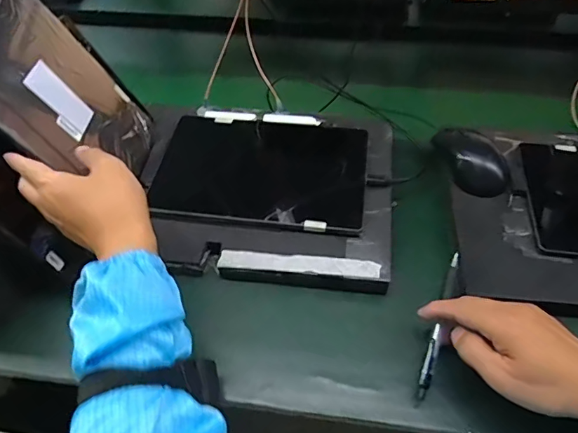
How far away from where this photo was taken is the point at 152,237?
1.296ft

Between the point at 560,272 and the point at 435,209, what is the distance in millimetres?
152

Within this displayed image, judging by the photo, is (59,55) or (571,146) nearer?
(59,55)

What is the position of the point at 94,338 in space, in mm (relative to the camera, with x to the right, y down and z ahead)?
(-136, 85, 320)

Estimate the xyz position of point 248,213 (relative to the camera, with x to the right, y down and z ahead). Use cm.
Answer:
(-7.3, -0.6, 83.6)

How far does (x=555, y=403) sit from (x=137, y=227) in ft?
1.18

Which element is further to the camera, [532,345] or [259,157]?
[259,157]

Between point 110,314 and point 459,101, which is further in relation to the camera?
point 459,101

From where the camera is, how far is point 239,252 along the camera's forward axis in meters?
0.50

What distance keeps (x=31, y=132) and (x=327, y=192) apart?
46.6cm

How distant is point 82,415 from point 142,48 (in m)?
0.83

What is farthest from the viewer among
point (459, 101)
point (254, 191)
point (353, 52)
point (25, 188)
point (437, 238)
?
point (353, 52)

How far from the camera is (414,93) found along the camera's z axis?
741 millimetres

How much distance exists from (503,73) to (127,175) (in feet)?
2.46

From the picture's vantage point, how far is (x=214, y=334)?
1.550ft

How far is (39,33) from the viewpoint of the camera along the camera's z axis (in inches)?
18.71

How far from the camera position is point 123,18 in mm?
919

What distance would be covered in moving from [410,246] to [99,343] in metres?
0.38

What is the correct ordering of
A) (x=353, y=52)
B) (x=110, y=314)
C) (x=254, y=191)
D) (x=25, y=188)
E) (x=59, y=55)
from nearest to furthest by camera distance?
(x=110, y=314)
(x=25, y=188)
(x=59, y=55)
(x=254, y=191)
(x=353, y=52)

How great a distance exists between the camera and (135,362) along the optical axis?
0.32 m

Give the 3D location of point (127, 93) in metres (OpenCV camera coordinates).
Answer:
(-0.203, -0.155, 0.576)

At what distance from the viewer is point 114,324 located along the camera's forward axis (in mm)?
321

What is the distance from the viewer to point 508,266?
1.585 feet
